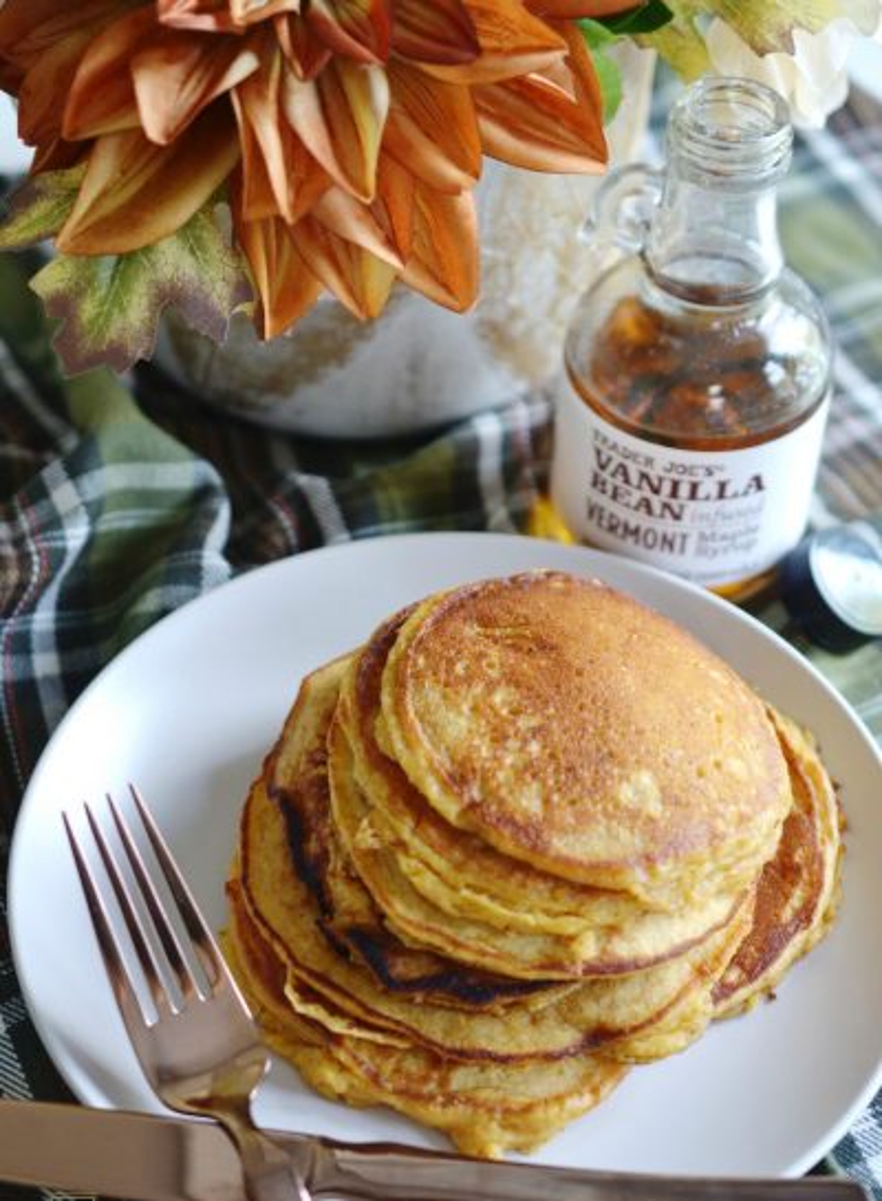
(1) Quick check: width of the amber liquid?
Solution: Around 75mm
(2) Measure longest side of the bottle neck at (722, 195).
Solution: Around 64mm
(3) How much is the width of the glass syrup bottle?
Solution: Around 77mm
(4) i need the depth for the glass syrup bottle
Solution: Around 824mm
